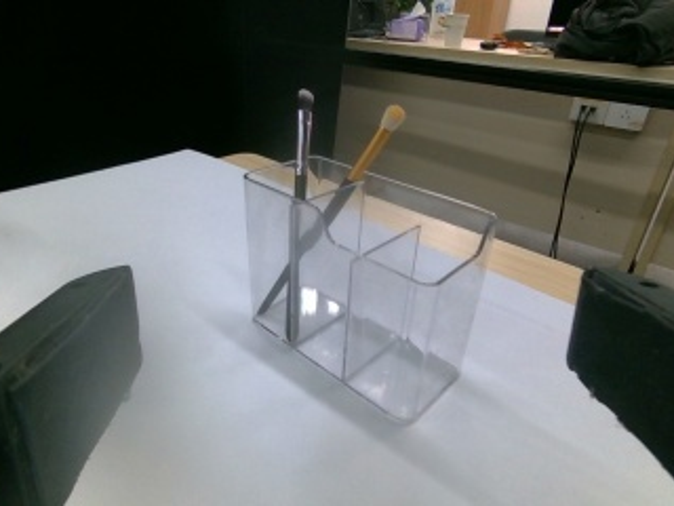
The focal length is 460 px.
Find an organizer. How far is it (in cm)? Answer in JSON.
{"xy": [397, 300], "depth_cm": 20.3}
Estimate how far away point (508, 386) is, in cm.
25.6
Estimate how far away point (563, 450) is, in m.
0.22
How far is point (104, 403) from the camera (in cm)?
7.1
